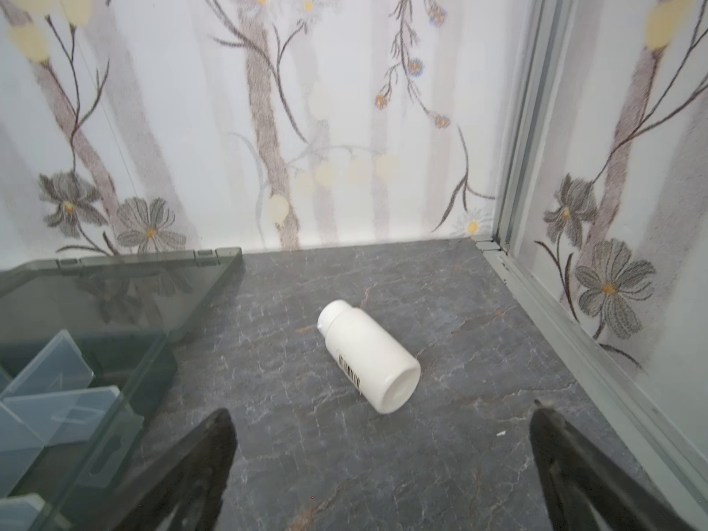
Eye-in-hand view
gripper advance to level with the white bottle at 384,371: 11.0cm
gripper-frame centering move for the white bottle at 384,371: right: 0.4cm, then down: 9.1cm
